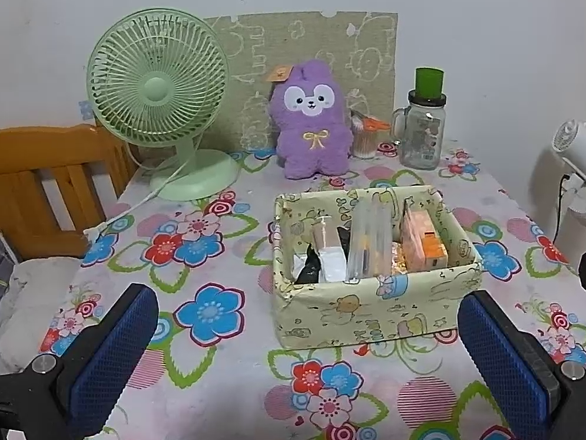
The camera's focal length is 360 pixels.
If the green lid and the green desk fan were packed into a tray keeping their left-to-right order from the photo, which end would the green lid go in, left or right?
right
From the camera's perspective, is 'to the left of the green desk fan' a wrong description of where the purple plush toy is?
yes
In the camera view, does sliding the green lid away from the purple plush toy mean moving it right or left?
right
